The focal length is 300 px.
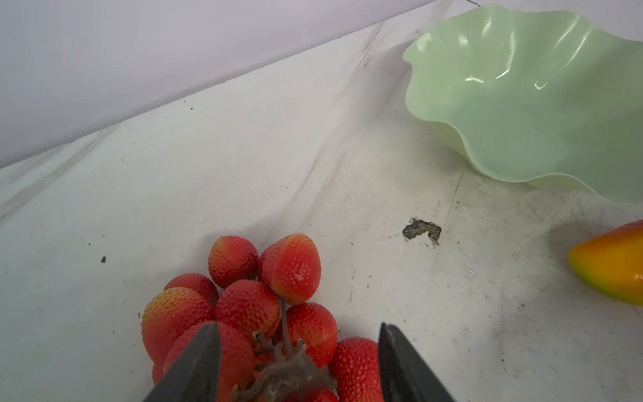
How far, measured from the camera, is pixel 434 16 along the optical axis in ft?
1.420

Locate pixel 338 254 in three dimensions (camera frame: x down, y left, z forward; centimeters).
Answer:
(3.9, -1.2, 25.1)

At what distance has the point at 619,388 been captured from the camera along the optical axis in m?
0.208

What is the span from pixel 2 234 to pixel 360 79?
0.393m

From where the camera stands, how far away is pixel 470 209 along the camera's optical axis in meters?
0.271

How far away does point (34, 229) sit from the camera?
0.264 m

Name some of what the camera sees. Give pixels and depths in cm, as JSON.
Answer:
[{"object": "pale green fruit bowl", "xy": [567, 93], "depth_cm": 31.7}, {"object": "dark scrap", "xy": [421, 230], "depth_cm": 26.1}]

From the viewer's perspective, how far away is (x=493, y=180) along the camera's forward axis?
285 millimetres

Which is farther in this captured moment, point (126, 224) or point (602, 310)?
point (126, 224)

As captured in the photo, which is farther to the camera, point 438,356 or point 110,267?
point 110,267

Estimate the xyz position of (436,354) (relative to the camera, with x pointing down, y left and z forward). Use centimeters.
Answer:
(9.4, -7.6, 21.6)

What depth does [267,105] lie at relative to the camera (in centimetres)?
34.2

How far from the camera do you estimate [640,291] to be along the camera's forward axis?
0.207 m

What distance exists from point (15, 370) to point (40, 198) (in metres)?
0.147

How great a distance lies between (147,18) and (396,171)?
1.012 ft

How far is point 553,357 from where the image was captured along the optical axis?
8.50 inches

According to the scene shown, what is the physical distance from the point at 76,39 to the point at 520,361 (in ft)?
1.528

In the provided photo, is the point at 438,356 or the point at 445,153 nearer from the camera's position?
the point at 438,356
